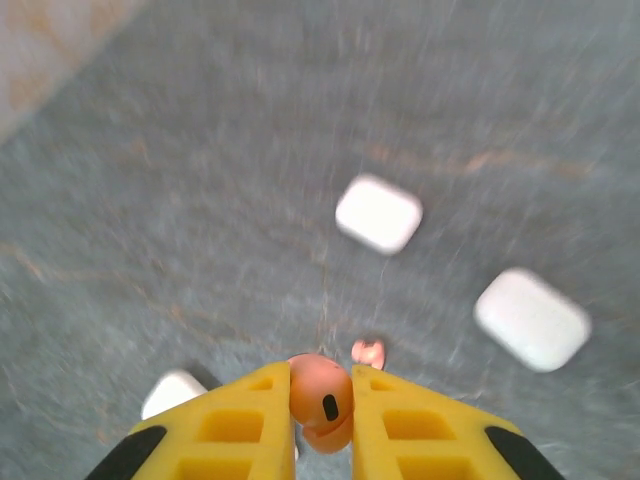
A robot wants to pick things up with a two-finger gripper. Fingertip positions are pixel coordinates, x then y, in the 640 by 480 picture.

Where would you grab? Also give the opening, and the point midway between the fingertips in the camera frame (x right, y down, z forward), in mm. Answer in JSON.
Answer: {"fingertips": [[339, 345], [399, 361]], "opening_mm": 42, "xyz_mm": [30, 79, 264]}

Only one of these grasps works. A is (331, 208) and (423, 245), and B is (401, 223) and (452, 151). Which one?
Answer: A

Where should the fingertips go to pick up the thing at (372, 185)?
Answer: [[354, 253], [402, 186]]

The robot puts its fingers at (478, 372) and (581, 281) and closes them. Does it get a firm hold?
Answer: Yes

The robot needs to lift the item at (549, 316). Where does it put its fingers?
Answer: [[492, 360], [557, 285]]

